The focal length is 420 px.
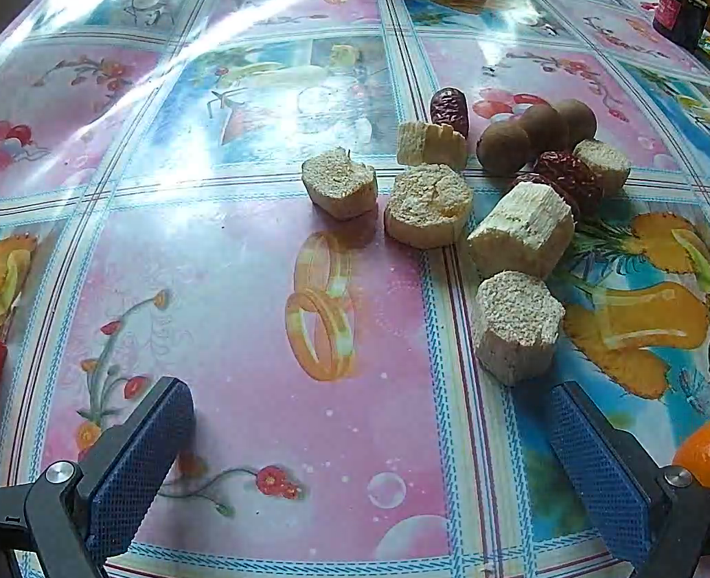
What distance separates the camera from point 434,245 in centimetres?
13.7

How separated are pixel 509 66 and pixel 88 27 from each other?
29.1 centimetres

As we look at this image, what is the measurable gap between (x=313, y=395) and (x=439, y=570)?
0.195 feet

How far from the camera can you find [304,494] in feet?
0.332

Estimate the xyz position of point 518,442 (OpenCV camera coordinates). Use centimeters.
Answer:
(4.5, 4.4, 10.7)

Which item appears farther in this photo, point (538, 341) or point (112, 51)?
point (112, 51)

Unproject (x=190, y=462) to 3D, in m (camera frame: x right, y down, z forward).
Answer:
(-0.046, 0.049, 0.106)

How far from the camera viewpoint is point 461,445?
10.7cm

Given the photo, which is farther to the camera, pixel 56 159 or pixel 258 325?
pixel 56 159

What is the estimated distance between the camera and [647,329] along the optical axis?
0.123 m

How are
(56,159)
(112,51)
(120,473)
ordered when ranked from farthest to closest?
(112,51) > (56,159) > (120,473)

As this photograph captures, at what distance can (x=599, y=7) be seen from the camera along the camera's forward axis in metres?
0.310

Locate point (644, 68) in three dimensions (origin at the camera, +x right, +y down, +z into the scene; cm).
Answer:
(22.1, -16.7, 23.5)

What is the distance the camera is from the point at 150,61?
227mm

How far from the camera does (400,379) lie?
118 millimetres

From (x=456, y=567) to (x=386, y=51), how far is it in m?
0.248

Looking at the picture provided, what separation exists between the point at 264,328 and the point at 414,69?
166 millimetres

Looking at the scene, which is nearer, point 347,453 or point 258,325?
point 347,453

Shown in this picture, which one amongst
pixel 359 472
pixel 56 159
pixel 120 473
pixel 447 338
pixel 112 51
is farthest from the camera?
pixel 112 51

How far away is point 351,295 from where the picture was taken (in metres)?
0.134

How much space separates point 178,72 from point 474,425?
249mm

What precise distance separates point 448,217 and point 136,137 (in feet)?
0.531

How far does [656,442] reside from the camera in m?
0.102
